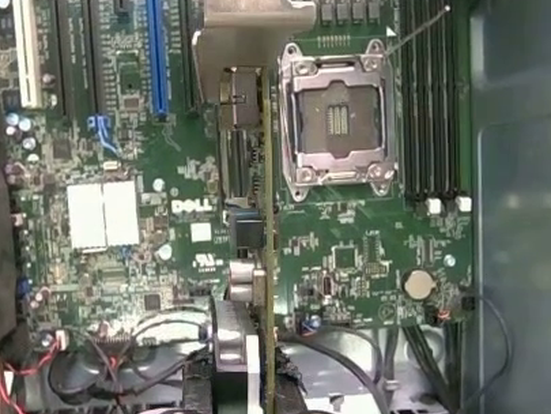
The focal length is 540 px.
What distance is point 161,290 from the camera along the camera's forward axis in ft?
1.162

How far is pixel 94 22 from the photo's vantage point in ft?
1.097

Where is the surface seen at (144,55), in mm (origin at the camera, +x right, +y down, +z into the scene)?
(-85, -98, 341)

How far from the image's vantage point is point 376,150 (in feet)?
1.194

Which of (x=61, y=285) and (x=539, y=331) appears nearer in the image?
(x=539, y=331)

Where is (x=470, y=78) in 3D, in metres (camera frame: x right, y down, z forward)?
(0.129, -0.086, 0.374)

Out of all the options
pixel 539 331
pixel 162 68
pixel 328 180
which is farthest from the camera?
pixel 328 180

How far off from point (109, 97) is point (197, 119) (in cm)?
5.9

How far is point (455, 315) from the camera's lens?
1.260ft

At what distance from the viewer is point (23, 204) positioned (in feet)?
1.101

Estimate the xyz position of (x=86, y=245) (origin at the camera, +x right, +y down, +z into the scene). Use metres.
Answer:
(-0.124, 0.025, 0.339)

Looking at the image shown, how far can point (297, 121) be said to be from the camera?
0.357 metres

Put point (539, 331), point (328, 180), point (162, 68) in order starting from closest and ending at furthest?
point (539, 331) → point (162, 68) → point (328, 180)

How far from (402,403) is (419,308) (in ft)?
0.247

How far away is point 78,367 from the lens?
352 millimetres

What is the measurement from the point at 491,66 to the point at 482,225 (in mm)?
103

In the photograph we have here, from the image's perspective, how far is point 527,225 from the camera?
12.80 inches

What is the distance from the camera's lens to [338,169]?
0.362 metres

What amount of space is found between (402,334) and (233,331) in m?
0.282

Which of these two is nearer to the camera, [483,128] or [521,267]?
[521,267]

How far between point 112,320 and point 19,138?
0.135 metres

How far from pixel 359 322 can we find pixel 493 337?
0.086 metres

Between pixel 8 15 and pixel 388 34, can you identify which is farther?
pixel 388 34
